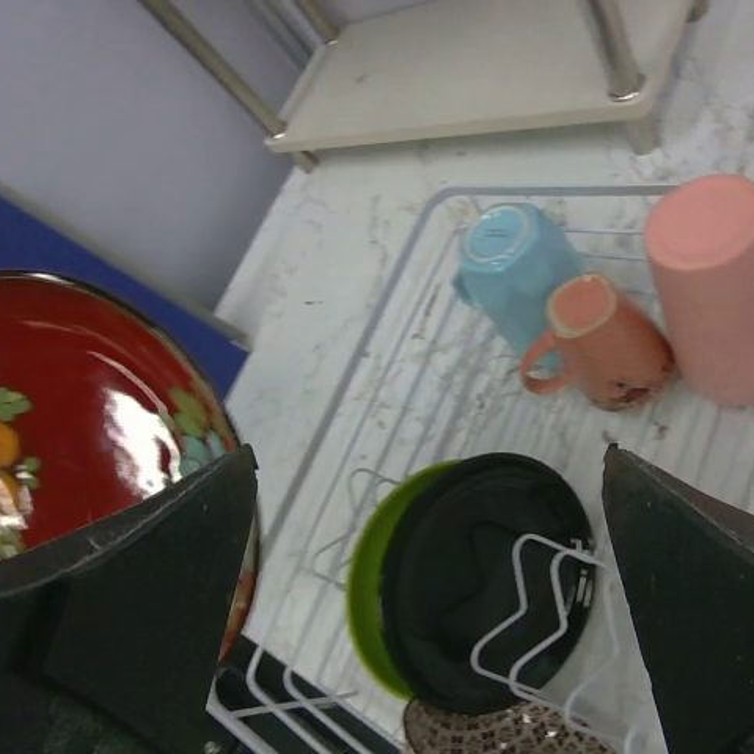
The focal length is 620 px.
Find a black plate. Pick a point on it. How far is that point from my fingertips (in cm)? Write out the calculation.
Where the fingertips would meet: at (427, 464), depth ≈ 14.9 cm
Black plate: at (478, 581), depth ≈ 35.5 cm
Ahead = object depth - fingertip depth = 35.5 - 14.9 = 20.6 cm
Right of the fingertips ≈ 2.7 cm
Down from the fingertips ≈ 9.7 cm
Total distance = sqrt(ahead^2 + right^2 + down^2) = sqrt(20.6^2 + 2.7^2 + 9.7^2) = 22.9 cm
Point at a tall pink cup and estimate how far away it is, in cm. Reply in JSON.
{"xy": [729, 283], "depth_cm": 29.7}
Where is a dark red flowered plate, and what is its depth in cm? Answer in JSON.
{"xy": [62, 393], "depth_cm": 21.2}
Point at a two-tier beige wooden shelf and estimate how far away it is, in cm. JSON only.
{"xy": [470, 65], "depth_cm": 62.3}
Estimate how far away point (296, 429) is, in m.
0.620
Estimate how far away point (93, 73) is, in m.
0.691
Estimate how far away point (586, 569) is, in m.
0.386
